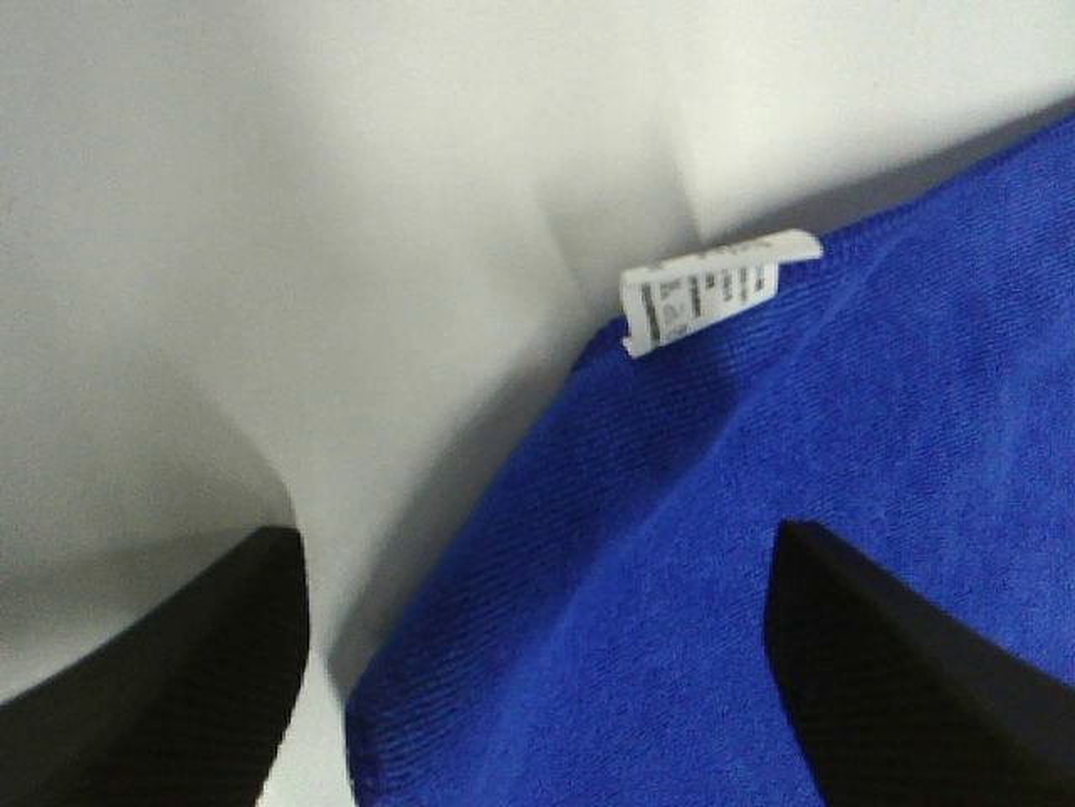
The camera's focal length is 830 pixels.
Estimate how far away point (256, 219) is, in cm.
11.3
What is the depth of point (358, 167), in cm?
11.8
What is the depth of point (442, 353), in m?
0.130
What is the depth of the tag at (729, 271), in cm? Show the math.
Real size ≈ 3.1 cm
Endpoints: (626, 316), (814, 235)
Size in pixels = √((814 - 626)² + (316 - 235)²) = 205 px
Distance from the camera = focal length · real size / size in pixels = 830 · 3.1 / 205 = 12.6 cm
